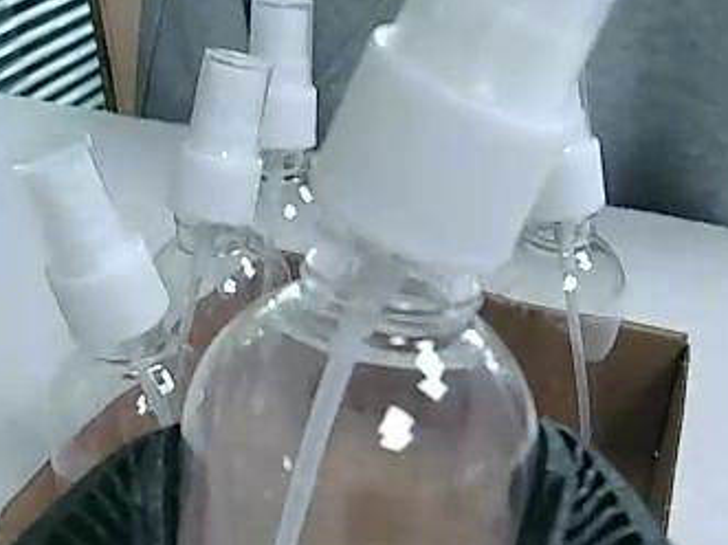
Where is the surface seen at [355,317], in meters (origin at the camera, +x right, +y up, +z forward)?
(-0.001, -0.004, 0.098)

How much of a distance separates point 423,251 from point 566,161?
15.7 cm

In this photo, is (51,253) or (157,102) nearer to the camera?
(51,253)

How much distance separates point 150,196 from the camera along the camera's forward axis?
493 mm

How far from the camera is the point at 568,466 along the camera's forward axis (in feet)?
0.378

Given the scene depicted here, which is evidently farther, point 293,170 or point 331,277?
point 293,170

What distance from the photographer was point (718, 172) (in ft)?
1.453

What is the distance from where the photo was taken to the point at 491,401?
0.103m

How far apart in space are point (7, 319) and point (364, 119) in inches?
13.67

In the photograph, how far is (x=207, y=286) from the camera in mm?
263

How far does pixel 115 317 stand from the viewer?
201 millimetres

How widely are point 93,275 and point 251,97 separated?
0.225ft

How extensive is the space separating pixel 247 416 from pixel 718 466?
26.4cm

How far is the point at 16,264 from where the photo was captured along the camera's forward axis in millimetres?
440

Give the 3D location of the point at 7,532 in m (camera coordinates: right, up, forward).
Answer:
(-0.087, -0.064, 0.242)

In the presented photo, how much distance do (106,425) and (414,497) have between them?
13.5cm

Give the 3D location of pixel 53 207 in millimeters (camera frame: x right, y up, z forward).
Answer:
(-60, 13, 193)

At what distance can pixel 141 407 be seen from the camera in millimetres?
217

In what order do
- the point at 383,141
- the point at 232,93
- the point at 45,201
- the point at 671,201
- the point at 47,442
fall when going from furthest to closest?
the point at 671,201
the point at 47,442
the point at 232,93
the point at 45,201
the point at 383,141

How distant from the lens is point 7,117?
1.867ft

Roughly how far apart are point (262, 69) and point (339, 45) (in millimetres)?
262

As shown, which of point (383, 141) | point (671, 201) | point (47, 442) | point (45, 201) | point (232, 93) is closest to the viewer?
point (383, 141)
